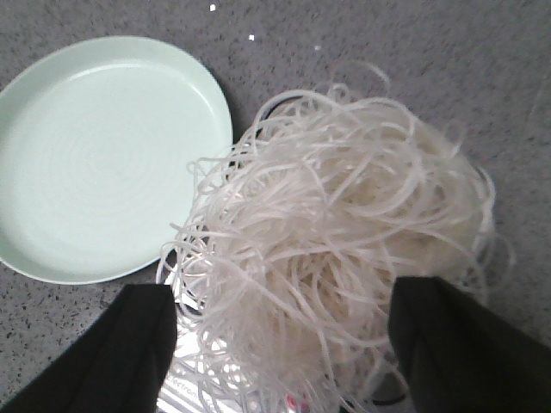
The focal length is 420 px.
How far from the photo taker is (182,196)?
29.0cm

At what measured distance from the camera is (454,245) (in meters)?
0.192

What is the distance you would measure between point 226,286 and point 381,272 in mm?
68

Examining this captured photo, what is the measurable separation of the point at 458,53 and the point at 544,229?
0.143 metres

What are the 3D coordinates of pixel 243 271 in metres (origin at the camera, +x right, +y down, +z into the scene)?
(-0.012, 0.031, 0.176)

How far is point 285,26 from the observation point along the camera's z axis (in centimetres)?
34.6

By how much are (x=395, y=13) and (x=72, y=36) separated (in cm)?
26.9

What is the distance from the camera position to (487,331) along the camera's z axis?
0.263ft

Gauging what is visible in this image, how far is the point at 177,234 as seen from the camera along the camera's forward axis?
270mm

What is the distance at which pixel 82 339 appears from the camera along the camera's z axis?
8.3 centimetres

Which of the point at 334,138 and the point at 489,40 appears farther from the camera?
the point at 489,40

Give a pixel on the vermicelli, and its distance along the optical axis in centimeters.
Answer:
[344, 233], 17.8 centimeters

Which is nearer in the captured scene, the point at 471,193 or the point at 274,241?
the point at 274,241

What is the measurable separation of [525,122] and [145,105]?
275mm

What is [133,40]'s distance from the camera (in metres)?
0.326

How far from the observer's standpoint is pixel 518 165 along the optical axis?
288 mm

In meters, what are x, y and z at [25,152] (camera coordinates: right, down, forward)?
(-0.183, -0.032, 0.317)

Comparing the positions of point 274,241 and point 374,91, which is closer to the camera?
point 274,241
